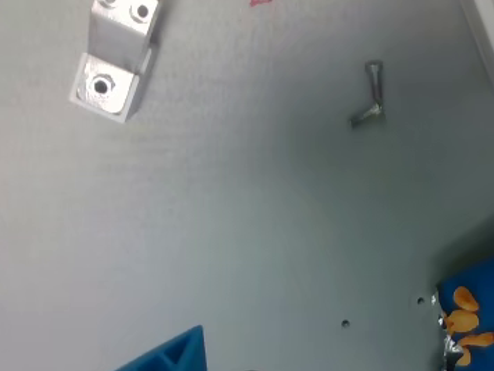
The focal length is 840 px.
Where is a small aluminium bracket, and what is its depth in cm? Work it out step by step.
Position in the image: (115, 63)
Endpoints: (89, 40), (153, 56)
Apparent size = sqrt((153 - 89)^2 + (56 - 40)^2) = 66 px
Physical size: about 2.4 cm
Depth = focal length * physical size / apparent size = 840 * 2.4 / 66 = 30.5 cm
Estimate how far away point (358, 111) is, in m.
0.345
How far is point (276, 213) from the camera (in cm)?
36.2
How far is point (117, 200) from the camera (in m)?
0.358
